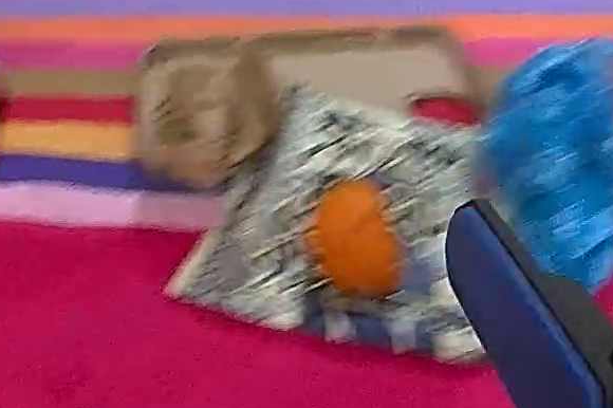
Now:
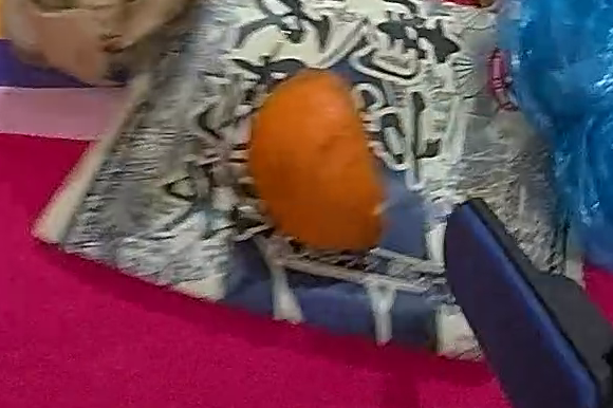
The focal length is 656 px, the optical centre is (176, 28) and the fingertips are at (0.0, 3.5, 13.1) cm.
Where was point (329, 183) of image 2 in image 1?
[359, 250]
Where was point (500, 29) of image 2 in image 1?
[485, 143]
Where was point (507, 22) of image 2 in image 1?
[488, 139]
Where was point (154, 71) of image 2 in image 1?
[248, 181]
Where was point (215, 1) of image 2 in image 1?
[286, 134]
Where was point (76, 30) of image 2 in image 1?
[201, 153]
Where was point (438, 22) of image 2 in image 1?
[444, 141]
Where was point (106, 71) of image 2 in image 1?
[217, 182]
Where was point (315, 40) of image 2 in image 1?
[357, 158]
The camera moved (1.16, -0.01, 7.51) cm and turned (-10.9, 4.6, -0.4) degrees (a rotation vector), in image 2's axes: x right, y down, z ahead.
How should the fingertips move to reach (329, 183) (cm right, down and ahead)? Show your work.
Match in image 1: (359, 250)
Lens distortion: too large to triangulate
Depth by eye ≈ 12.5 cm
Right of the camera ≈ 3.0 cm
Down from the camera ≈ 3.1 cm
Offset = (right, down, depth) - fingertips = (3.0, 3.1, 12.5) - (0.0, 3.5, 13.1) = (3.0, -0.4, -0.6) cm
Would closing now pinch that exact spot? maybe
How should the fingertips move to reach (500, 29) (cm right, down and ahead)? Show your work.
Match in image 1: (485, 143)
Lens distortion: too large to triangulate
Depth by eye ≈ 13.9 cm
Right of the camera ≈ 7.5 cm
Down from the camera ≈ 0.0 cm
Offset = (right, down, depth) - fingertips = (7.5, 0.0, 13.9) - (0.0, 3.5, 13.1) = (7.5, -3.5, 0.8) cm
Would closing now pinch that exact spot? no
